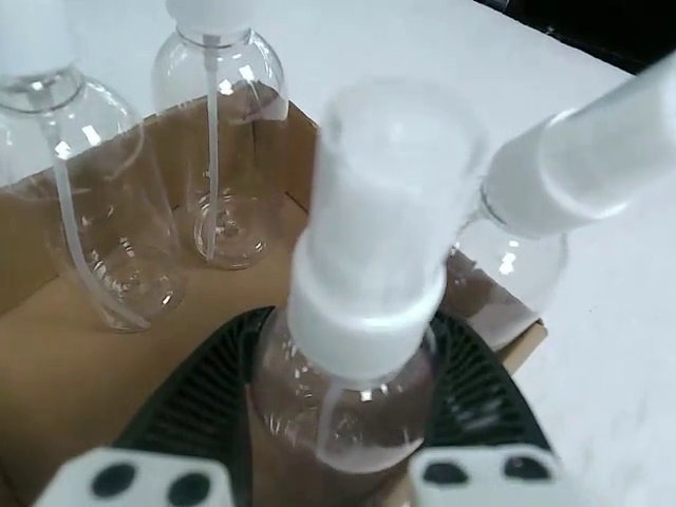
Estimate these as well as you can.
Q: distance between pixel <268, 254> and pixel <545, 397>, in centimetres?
Close to 12.9 cm.

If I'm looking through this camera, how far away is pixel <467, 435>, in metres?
The camera is 0.087 m from pixel <467, 435>.

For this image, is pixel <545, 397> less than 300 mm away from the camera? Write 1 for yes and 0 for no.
1

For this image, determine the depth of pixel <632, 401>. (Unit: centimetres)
Looks like 19.8 cm.

